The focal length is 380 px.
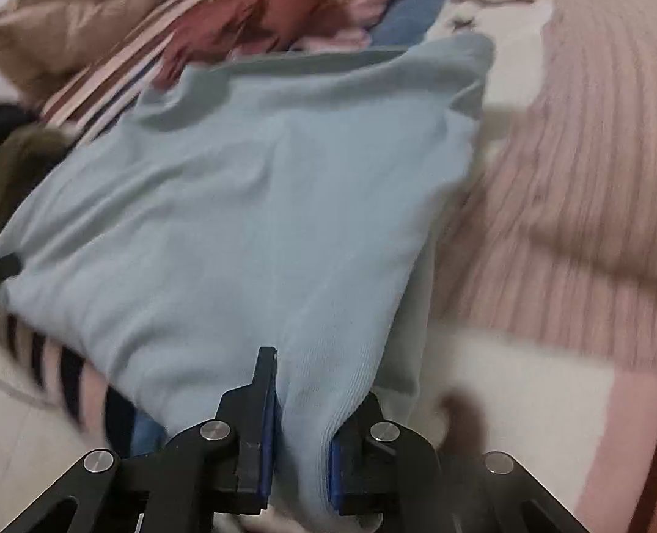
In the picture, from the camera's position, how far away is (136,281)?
0.169 m

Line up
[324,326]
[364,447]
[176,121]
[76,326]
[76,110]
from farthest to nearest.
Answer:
[76,110], [176,121], [76,326], [324,326], [364,447]

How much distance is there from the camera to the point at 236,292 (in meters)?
0.154

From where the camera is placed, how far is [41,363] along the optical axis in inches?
8.39

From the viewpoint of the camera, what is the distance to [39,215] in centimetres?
23.5

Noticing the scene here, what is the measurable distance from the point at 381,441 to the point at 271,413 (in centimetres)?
2.8

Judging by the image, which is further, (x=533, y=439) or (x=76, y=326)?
(x=76, y=326)

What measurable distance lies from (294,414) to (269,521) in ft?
0.292

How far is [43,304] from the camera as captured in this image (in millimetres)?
203

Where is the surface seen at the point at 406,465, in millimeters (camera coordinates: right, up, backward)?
(17, -41, -69)

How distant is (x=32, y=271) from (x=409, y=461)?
0.286 metres

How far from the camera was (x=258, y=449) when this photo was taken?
0.075m

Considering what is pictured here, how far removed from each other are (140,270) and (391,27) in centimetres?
33.0

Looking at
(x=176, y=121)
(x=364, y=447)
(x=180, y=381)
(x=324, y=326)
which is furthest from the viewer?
(x=176, y=121)

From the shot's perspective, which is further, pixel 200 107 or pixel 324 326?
pixel 200 107

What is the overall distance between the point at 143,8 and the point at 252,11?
0.661m

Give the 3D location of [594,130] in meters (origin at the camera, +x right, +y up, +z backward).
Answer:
(0.137, 0.067, -0.146)

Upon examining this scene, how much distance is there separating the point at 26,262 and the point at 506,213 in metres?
0.334

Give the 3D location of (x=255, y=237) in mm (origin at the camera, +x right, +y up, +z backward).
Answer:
(-33, 13, -168)

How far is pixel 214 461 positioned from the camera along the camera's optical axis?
70mm

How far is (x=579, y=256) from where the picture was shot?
146 mm

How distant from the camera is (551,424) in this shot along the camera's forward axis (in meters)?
0.124

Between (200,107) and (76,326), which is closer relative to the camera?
(76,326)
